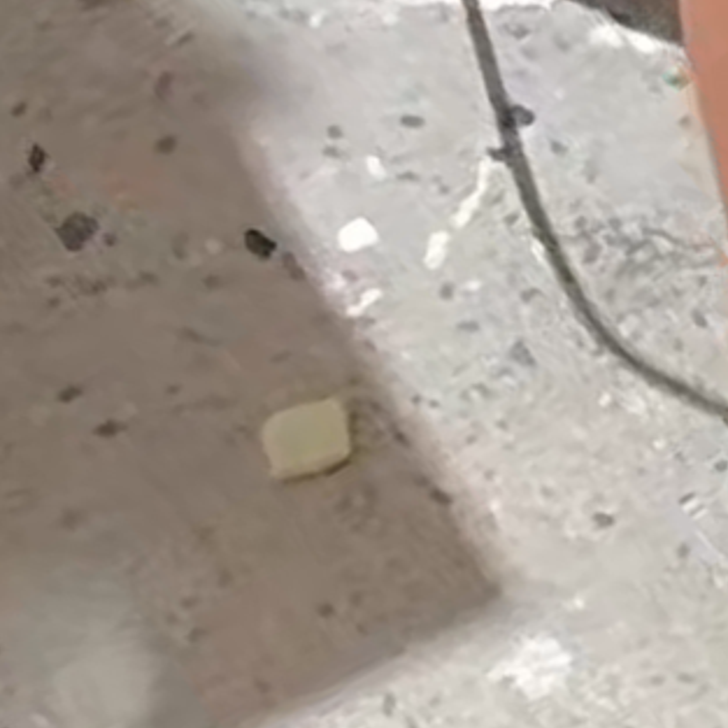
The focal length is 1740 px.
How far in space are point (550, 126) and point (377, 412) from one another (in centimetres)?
10.7

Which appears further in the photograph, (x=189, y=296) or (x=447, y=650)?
(x=189, y=296)

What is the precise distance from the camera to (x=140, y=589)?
0.441 meters

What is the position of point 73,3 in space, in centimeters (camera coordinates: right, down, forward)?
(-8.9, -11.0, 54.0)

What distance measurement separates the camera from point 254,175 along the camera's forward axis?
19.85 inches

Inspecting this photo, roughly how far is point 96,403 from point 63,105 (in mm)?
103

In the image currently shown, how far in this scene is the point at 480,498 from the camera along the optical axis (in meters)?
0.448

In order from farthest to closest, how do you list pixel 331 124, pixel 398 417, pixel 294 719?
pixel 331 124 > pixel 398 417 > pixel 294 719

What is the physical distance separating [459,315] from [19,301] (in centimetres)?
12.1

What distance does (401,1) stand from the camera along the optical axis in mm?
536

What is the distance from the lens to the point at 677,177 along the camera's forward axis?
1.639 feet

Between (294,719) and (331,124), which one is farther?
(331,124)

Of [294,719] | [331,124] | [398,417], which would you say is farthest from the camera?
[331,124]

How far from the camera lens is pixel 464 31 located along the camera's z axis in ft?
1.740

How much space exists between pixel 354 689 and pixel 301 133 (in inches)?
6.72

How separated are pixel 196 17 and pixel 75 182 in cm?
7.1

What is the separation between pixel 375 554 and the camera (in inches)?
17.42

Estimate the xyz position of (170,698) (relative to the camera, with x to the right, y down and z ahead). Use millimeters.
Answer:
(-47, 82, 425)

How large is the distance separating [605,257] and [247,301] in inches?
3.96

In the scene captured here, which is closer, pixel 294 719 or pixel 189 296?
pixel 294 719

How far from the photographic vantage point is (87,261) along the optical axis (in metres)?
0.491

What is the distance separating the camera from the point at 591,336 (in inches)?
18.70

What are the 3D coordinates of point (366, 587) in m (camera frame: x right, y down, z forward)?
(0.001, 0.056, 0.439)
